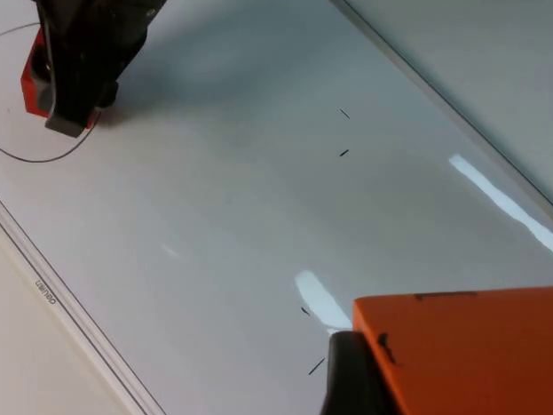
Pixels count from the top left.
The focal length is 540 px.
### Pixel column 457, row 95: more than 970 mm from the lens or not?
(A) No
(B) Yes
A

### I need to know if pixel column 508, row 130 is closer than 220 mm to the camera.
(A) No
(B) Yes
A

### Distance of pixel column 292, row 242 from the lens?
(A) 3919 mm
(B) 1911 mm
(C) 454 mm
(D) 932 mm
C

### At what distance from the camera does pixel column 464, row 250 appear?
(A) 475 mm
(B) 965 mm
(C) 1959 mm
A

